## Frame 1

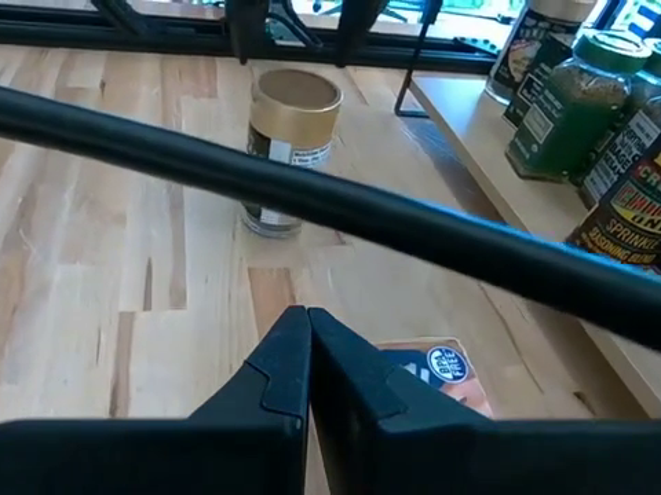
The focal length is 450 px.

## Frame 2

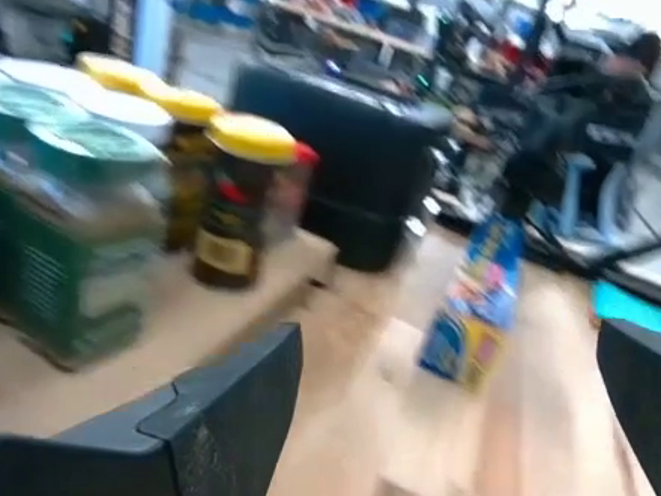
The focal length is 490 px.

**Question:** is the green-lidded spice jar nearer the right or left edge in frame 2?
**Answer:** left

